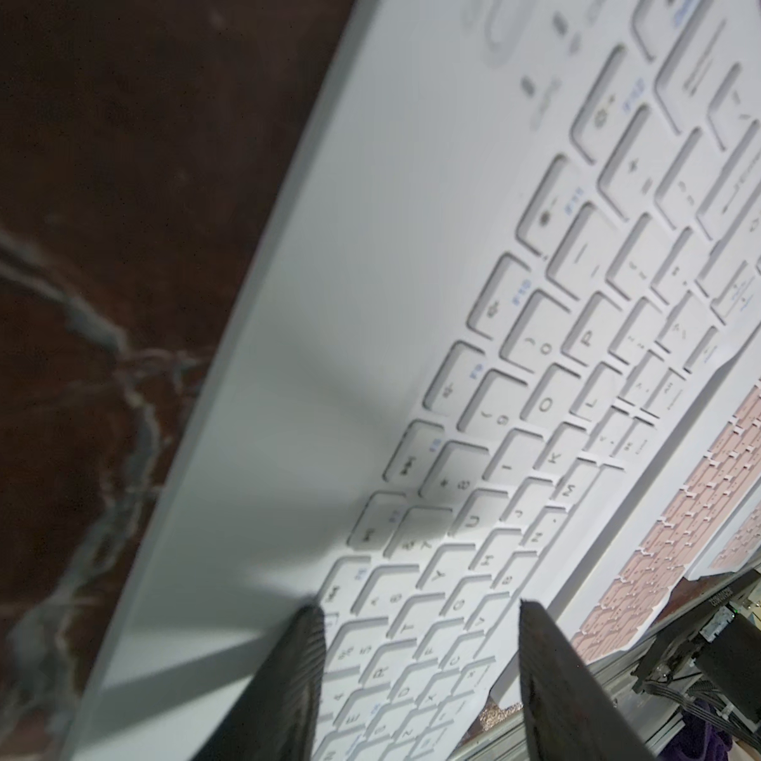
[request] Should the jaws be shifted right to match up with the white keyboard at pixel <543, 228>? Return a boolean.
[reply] True
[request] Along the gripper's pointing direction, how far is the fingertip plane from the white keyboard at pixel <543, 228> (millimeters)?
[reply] 16 mm
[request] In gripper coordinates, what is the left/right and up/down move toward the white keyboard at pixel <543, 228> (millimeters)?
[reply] 22 mm to the right and 76 mm up
